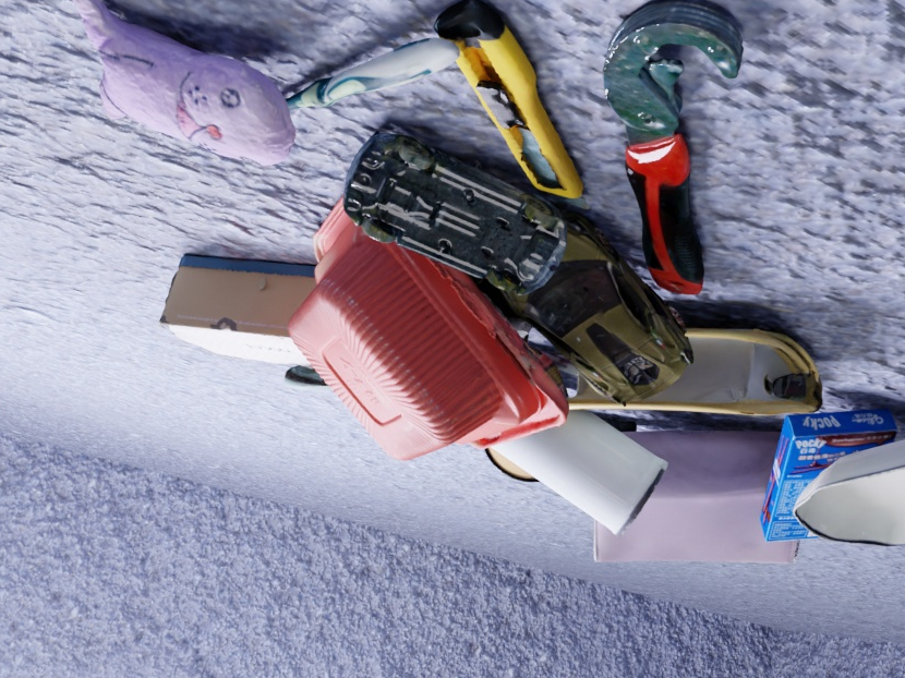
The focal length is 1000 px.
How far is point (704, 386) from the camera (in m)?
0.701
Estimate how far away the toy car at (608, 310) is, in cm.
59.6
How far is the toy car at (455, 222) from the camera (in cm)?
52.9
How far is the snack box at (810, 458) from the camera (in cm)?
83.5
